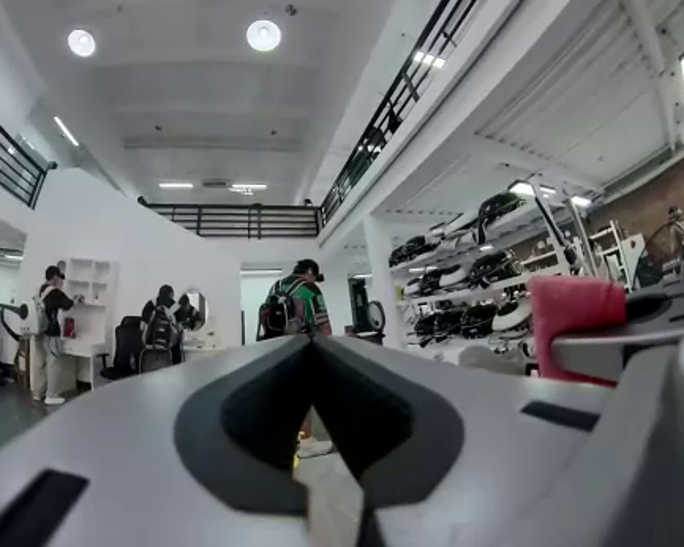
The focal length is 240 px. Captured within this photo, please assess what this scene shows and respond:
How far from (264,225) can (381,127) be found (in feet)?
10.826

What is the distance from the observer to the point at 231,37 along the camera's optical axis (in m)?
2.605

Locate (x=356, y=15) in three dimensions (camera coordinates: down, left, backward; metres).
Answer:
(-4.195, -0.418, -2.569)

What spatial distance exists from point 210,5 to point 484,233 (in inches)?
195.01

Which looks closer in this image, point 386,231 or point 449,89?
point 449,89

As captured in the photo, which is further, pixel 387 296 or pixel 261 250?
pixel 261 250

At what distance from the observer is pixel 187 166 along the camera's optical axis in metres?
5.301

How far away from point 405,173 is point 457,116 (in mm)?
849

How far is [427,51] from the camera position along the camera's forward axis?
183.8 centimetres

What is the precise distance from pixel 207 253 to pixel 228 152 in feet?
11.608

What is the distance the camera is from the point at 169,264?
294.5cm

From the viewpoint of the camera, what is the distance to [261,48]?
2394mm

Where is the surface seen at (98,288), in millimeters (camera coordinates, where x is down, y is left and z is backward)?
(399, 3303, -2374)

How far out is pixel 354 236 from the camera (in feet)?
14.451

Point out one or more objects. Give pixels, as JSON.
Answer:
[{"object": "red cloth", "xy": [572, 313]}]

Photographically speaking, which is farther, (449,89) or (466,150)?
(466,150)

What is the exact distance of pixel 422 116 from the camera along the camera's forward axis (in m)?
1.831

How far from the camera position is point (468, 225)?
75.57 inches
